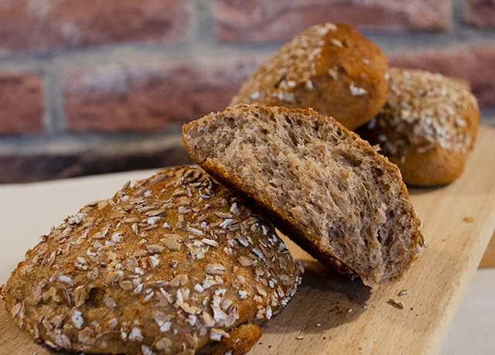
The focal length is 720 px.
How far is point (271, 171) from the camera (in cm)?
38.7
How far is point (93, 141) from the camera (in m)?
0.73
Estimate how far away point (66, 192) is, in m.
0.57
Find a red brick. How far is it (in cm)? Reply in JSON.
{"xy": [151, 93], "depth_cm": 73.2}
